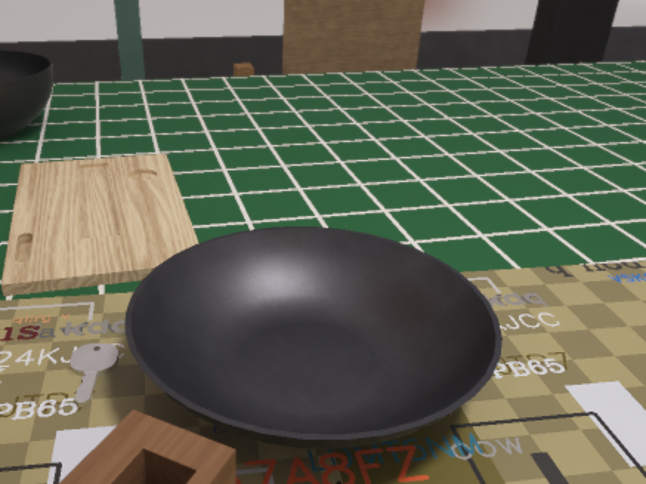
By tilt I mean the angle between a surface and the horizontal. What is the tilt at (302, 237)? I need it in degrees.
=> 60
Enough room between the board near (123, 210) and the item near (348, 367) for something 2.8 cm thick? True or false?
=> true
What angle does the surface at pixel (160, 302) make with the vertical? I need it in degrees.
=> 38
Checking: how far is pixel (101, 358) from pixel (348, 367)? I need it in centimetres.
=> 13.4
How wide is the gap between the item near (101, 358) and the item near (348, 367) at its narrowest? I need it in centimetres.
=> 3.0
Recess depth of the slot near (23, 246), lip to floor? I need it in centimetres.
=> 0.8
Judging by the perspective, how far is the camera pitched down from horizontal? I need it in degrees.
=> 27
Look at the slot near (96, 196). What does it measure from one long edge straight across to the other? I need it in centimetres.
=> 2.8
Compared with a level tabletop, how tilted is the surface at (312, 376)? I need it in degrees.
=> 0
